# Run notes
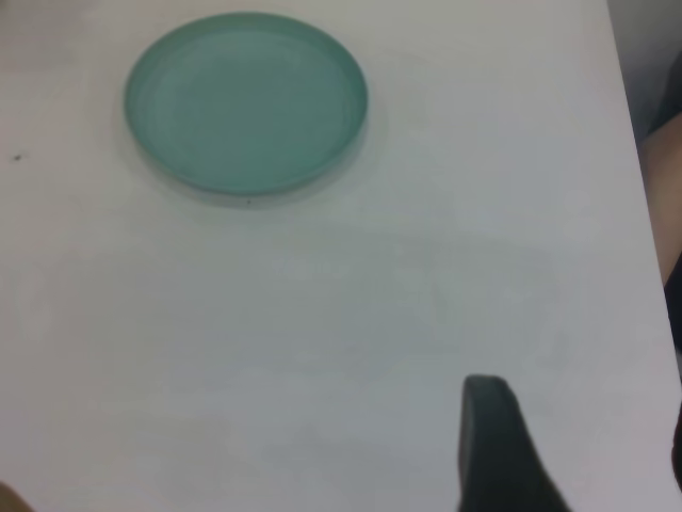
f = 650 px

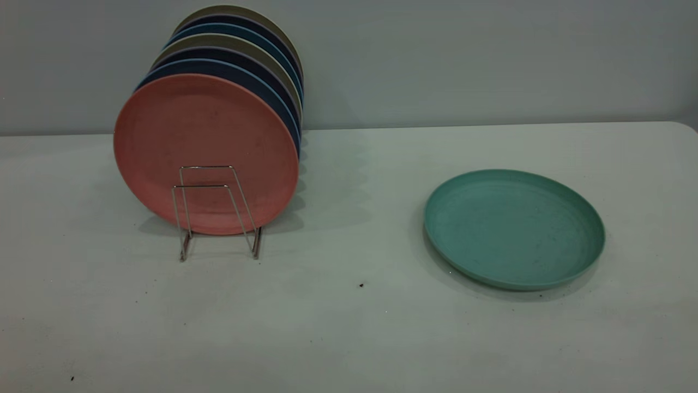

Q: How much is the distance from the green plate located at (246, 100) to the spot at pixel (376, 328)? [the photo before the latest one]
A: About 9.2 in
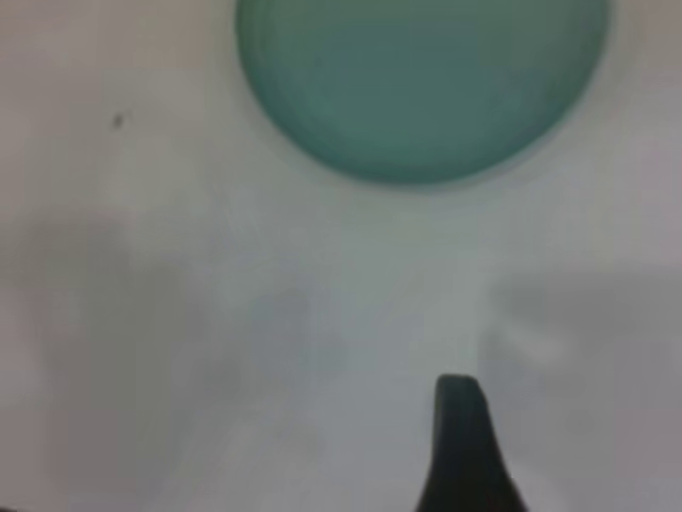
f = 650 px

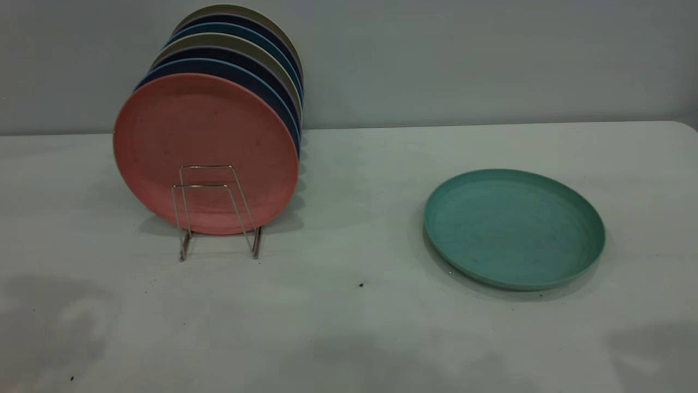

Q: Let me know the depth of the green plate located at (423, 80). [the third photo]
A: About 14.3 in
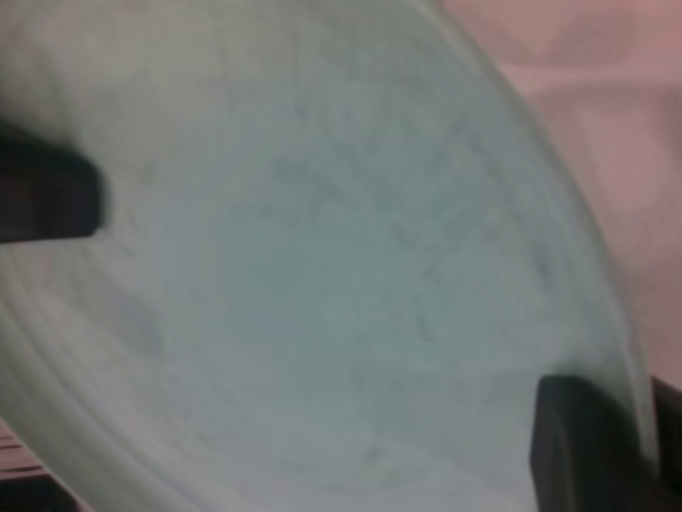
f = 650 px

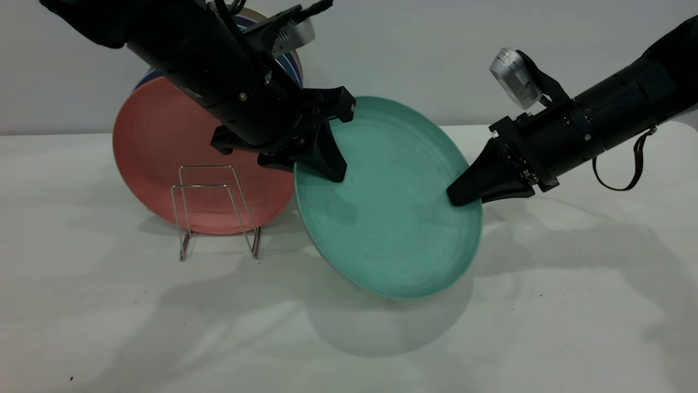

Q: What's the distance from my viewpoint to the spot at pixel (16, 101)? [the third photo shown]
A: About 16.3 in
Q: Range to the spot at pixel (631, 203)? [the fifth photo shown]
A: About 8.1 in
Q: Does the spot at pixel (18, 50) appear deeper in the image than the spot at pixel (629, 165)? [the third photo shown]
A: Yes
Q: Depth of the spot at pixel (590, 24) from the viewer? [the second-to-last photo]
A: About 8.7 in
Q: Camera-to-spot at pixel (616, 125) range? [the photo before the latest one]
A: About 8.3 in
